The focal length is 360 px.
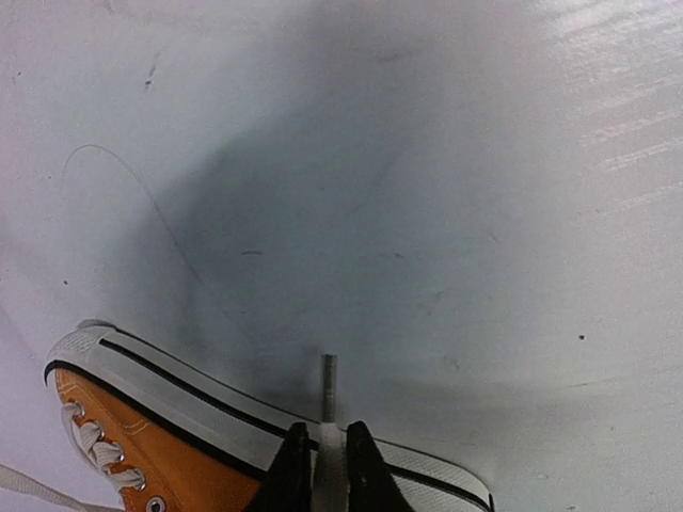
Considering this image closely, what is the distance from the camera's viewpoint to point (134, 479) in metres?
0.113

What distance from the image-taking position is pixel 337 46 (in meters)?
0.052

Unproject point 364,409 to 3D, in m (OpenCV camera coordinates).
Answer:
(0.009, 0.047, 0.100)

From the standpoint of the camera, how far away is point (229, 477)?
0.100 m

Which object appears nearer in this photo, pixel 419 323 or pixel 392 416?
pixel 419 323

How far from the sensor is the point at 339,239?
7.2 cm

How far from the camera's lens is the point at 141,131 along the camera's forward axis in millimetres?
79

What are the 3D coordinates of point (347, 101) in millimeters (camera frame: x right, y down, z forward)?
(2, -24, 57)

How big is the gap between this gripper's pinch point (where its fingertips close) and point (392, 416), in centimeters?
1.8

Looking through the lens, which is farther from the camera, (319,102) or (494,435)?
(494,435)

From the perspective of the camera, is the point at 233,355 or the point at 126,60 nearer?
the point at 126,60

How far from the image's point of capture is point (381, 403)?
0.313 feet

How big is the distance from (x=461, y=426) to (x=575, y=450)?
0.119 ft

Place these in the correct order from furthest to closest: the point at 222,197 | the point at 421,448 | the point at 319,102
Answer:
the point at 421,448 → the point at 222,197 → the point at 319,102

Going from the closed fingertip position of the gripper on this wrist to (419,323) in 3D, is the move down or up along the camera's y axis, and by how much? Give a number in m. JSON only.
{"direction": "up", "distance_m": 0.036}

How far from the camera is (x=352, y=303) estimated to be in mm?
80

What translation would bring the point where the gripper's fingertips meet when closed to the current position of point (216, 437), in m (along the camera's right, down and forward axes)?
(-0.040, 0.012, 0.015)

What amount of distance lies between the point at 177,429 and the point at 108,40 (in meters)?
0.124

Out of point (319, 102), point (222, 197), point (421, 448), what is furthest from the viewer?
point (421, 448)

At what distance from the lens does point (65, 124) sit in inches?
3.60

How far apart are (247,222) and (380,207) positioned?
32 millimetres

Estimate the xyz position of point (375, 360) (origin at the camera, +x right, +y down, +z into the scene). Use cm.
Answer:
(1.0, 2.7, 8.6)

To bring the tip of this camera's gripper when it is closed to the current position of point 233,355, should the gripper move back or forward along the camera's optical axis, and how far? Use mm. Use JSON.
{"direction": "forward", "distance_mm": 20}

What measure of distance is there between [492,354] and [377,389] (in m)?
0.034

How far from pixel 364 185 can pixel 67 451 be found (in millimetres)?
688

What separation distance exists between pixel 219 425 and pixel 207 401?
1.2 centimetres

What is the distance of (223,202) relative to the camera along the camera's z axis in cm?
8.0
